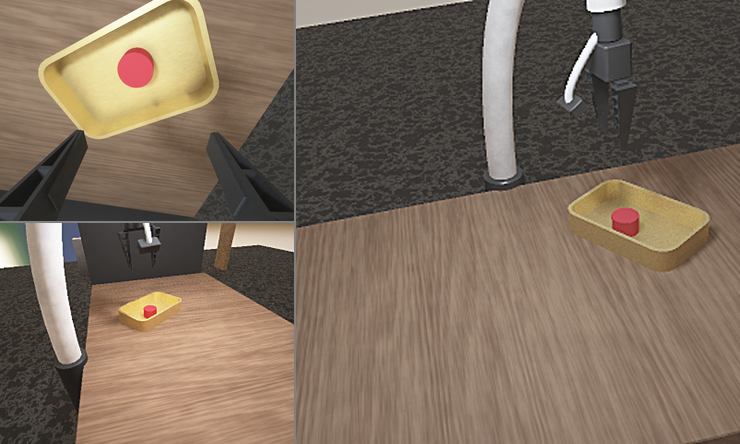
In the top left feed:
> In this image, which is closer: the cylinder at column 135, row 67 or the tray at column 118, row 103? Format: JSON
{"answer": "cylinder"}
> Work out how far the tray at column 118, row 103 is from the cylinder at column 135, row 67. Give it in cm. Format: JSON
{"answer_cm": 9.5}
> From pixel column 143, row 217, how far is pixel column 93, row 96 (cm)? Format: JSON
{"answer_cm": 48.3}
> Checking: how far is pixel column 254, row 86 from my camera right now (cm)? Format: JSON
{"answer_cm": 26.7}
